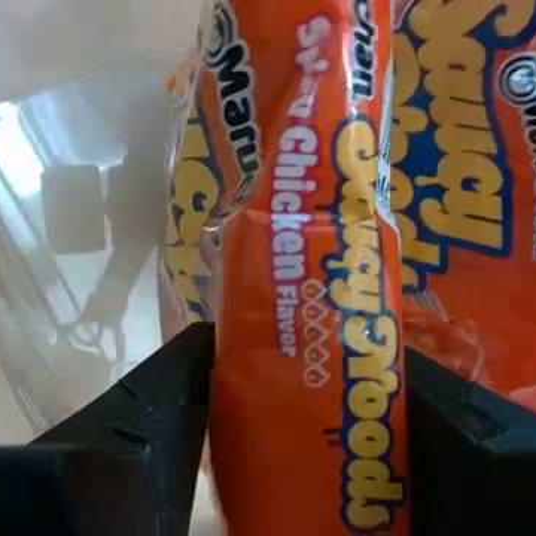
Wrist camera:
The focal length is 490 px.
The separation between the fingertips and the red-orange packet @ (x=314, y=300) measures 4.0 cm.
